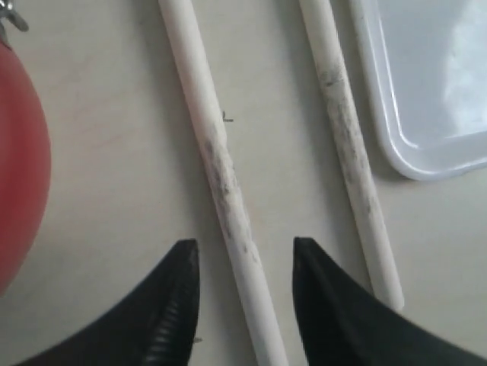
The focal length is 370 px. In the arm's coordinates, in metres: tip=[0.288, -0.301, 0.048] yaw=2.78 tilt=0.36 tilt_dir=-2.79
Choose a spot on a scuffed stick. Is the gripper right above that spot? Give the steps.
Scuffed stick: pixel (178, 11)
Where the gripper would land: (210, 217)
Gap right in the picture ≈ -0.011 m
Gap up in the picture ≈ 0.094 m
Picture right, in the arm's axes = (cos(yaw), sin(yaw)) = (cos(2.78), sin(2.78)) = (-0.935, 0.354)
Picture up, in the arm's axes = (-sin(yaw), cos(yaw)) = (-0.354, -0.935)
Move = gap right · picture right + gap up · picture up = -0.011 · (-0.935, 0.354) + 0.094 · (-0.354, -0.935) = (-0.023, -0.092) m
Target = tip + move = (0.288, -0.301) + (-0.023, -0.092) = (0.265, -0.393) m
Length of the move = √((-0.023)² + (-0.092)²) = 0.095 m
Lined up (within 0.02 m)? 0.095 ≥ 0.02, so no
